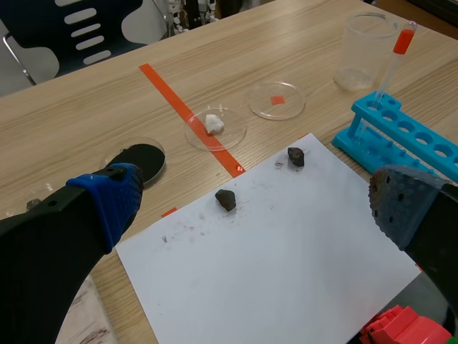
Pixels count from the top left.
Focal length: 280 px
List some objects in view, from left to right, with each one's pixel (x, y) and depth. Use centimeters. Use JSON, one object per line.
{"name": "dark rock", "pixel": [31, 204], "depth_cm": 32.7}
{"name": "black chair", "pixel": [78, 31], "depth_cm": 99.4}
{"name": "clear petri dish", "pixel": [147, 153], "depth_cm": 39.3}
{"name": "black powder", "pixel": [149, 158], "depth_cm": 38.6}
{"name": "white chunk", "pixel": [214, 125], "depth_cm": 41.0}
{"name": "dark rock", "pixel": [226, 198], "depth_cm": 33.0}
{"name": "clear petri dish", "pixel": [235, 130], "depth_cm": 41.9}
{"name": "clear petri dish", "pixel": [270, 100], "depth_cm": 45.7}
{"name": "red plastic part", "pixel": [278, 99], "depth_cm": 45.7}
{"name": "white paper sheet", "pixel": [280, 252], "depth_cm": 30.3}
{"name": "dark rock", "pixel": [295, 155], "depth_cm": 36.1}
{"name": "clear plastic beaker", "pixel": [368, 38], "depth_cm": 40.2}
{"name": "blue test tube rack", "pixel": [371, 150], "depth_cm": 36.8}
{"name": "red plastic part", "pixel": [396, 325], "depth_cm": 22.3}
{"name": "red plastic part", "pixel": [405, 38], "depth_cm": 26.6}
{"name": "clear test tube", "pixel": [405, 37], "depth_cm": 26.6}

